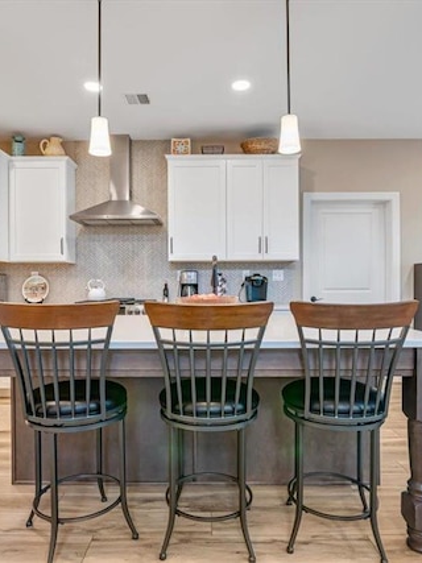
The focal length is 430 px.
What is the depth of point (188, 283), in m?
4.367
